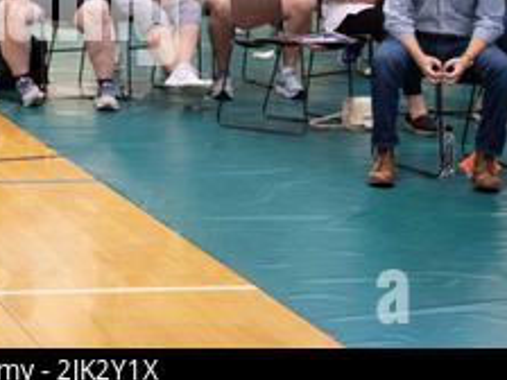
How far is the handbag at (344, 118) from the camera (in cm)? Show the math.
Opposite edges: (310, 119), (372, 119)
Actual size ≈ 31.4 cm
Size in the image = 372 − 310 = 62 px
Focal length ≈ 1660 px
Distance = focal length × actual size / size in the image = 1660 × 31.4 / 62 = 840.7 cm
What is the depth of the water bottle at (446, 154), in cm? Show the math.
Opposite edges: (446, 125), (446, 178)
Actual size ≈ 23.2 cm
Size in the image = 178 − 125 = 53 px
Distance = focal length × actual size / size in the image = 1660 × 23.2 / 53 = 726.6 cm
